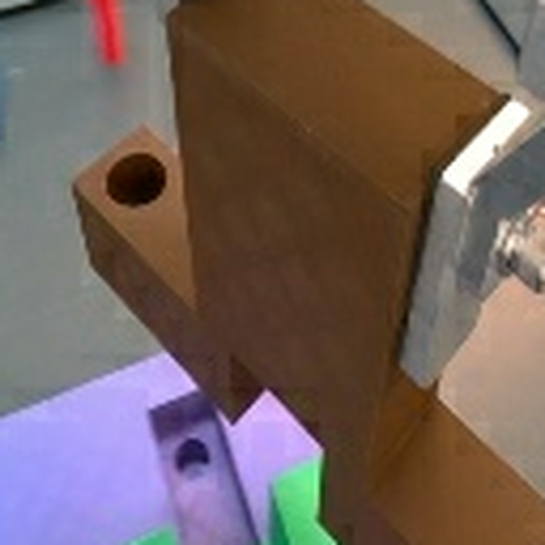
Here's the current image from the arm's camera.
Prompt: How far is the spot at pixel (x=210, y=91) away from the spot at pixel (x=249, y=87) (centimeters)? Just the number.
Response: 1.4

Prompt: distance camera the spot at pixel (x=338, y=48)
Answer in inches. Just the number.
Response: 5.7

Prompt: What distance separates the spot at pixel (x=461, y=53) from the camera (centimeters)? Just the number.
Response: 57.9

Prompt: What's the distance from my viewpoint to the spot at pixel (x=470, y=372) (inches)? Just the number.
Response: 16.4

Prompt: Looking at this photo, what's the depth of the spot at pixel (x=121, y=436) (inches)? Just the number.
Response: 12.9

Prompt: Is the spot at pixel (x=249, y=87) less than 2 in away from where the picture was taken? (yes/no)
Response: No

